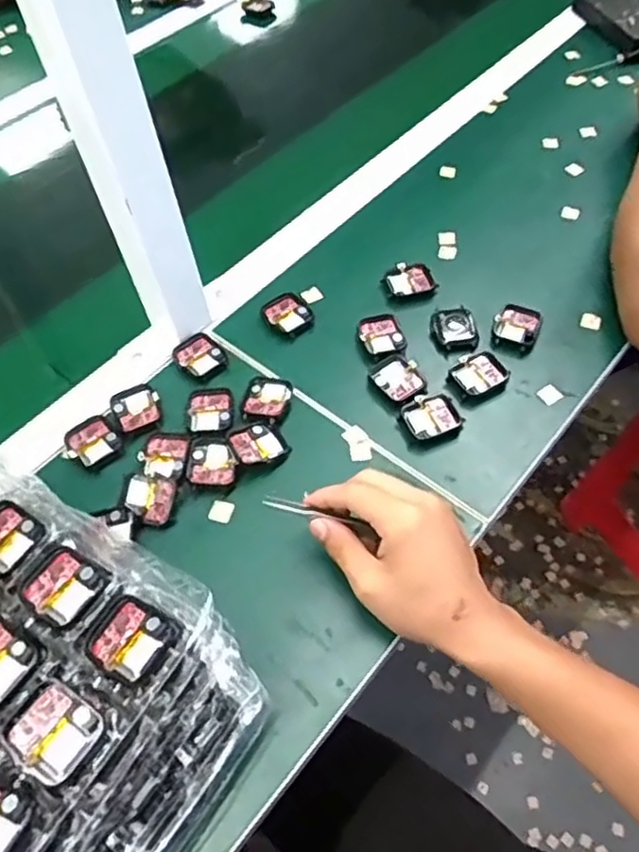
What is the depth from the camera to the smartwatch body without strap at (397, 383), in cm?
55.2
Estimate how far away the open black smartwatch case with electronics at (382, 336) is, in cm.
58.0
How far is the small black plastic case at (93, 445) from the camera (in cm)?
52.6
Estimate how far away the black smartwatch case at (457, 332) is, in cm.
58.6
